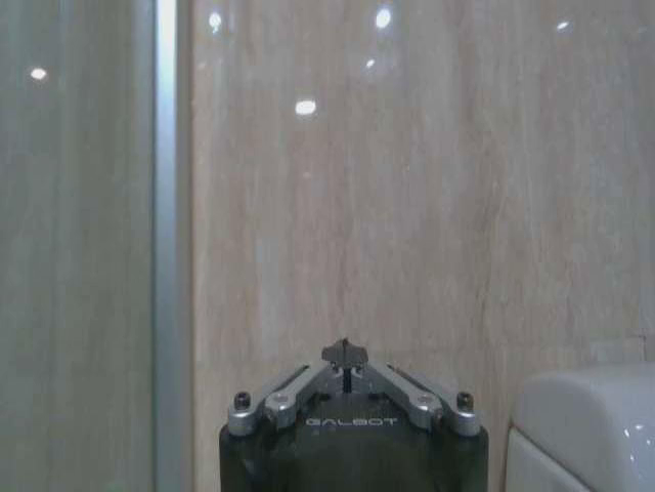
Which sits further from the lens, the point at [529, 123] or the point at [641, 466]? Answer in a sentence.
Of the pair the point at [641, 466] and the point at [529, 123], the one farther out is the point at [529, 123].

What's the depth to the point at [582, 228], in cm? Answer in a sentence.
The point at [582, 228] lies at roughly 41.2 cm from the camera.

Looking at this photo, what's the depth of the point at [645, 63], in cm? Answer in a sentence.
The scene depth at the point at [645, 63] is 43.2 cm.

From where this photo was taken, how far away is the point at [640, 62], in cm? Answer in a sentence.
The camera is separated from the point at [640, 62] by 43.2 cm.

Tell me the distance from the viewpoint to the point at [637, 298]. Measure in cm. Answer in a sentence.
In camera coordinates, the point at [637, 298] has a depth of 40.3 cm.

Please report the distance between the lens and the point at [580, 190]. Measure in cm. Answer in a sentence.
The camera is separated from the point at [580, 190] by 41.6 cm.

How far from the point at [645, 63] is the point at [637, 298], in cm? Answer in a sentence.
The actual distance between the point at [637, 298] and the point at [645, 63] is close to 23.8 cm.

